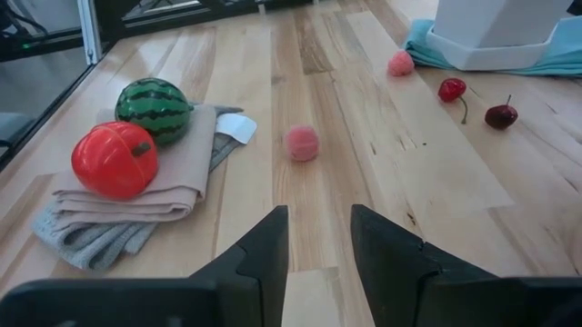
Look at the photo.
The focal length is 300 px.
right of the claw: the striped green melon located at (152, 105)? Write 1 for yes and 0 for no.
0

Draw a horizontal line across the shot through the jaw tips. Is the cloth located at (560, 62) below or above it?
Above.

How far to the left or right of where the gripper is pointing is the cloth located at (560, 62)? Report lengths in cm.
26.1 centimetres to the right.

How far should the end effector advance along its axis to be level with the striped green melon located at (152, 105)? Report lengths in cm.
15.0 centimetres.

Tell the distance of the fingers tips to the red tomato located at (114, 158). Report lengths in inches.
6.8 inches.

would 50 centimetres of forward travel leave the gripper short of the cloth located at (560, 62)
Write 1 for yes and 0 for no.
0

